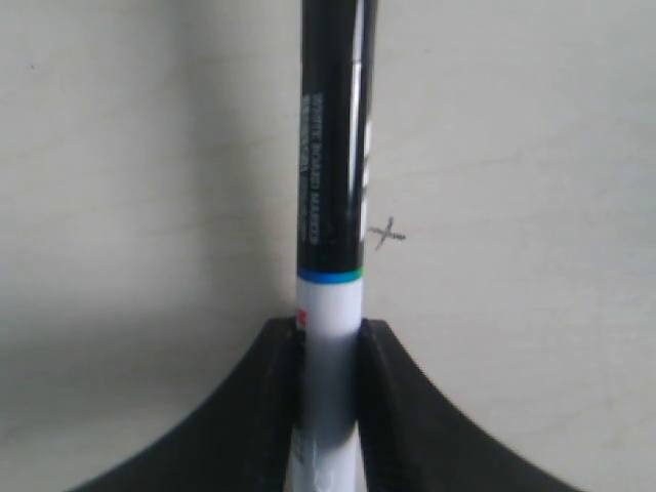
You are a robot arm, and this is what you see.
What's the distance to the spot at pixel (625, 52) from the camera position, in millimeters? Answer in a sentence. The distance from the camera to the spot at pixel (625, 52) is 121 millimeters.
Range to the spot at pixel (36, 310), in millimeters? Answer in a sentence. From the viewpoint of this photo, the spot at pixel (36, 310) is 127 millimeters away.
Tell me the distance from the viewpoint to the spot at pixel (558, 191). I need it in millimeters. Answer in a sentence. By my estimate, the spot at pixel (558, 191) is 125 millimeters from the camera.
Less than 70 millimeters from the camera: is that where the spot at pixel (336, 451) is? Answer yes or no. no
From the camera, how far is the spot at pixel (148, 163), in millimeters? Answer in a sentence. The camera is separated from the spot at pixel (148, 163) by 123 millimeters.
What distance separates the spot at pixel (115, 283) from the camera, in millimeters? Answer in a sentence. Relative to the camera, the spot at pixel (115, 283) sits at a depth of 127 millimeters.
